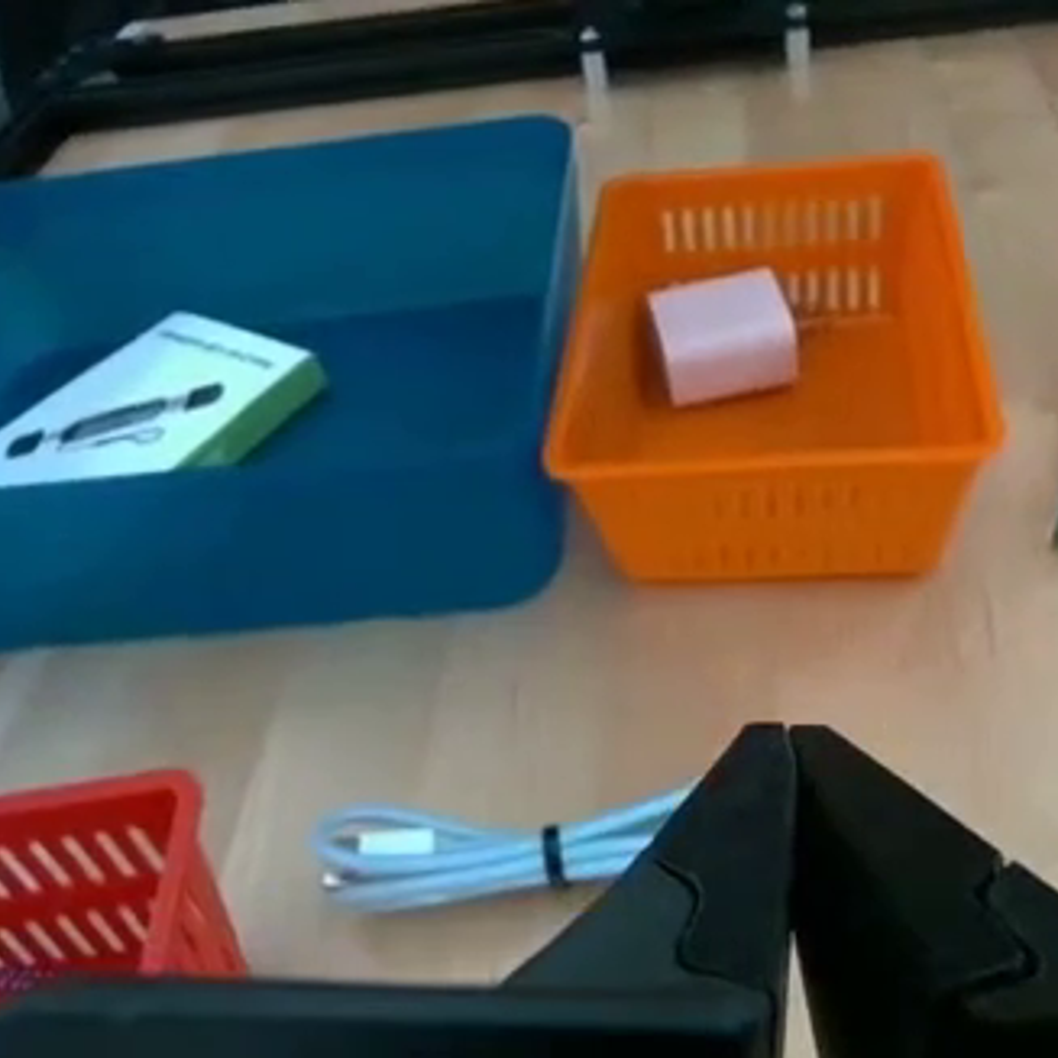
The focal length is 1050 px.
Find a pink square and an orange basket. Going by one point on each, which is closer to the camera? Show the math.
Pink square: at (723, 318), depth ~ 34.2 cm
Orange basket: at (800, 483), depth ~ 26.0 cm
Comparison: 26.0 < 34.2
Closer: orange basket
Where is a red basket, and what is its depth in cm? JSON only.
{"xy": [53, 878], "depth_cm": 22.2}
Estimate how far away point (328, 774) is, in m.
0.275
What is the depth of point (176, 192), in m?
0.389
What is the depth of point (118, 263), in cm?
40.7
